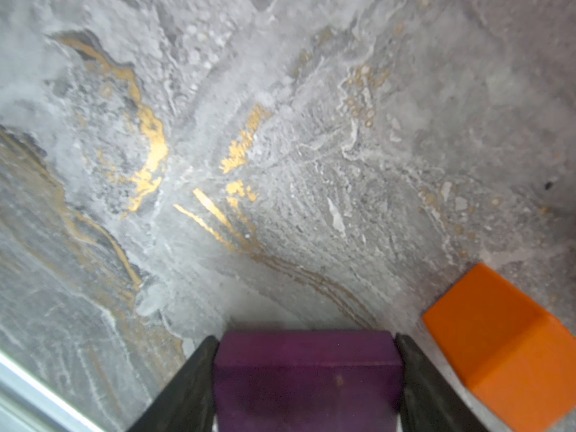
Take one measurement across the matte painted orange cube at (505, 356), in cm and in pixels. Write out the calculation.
True span ≈ 2.9 cm
Opposite edges: (469, 390), (551, 314)
Apparent span = sqrt((551 - 469)^2 + (390 - 314)^2) = 112 px
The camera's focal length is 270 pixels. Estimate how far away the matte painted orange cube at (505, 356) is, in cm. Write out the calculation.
Distance = focal length * true span / apparent span = 270 * 2.9 / 112 = 7.0 cm
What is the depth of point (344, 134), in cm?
8.7
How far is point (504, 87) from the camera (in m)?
0.085
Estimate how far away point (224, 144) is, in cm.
8.7
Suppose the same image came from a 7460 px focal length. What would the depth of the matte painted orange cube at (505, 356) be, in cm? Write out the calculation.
Distance = focal length * true span / apparent span = 7460 * 2.9 / 112 = 193.2 cm
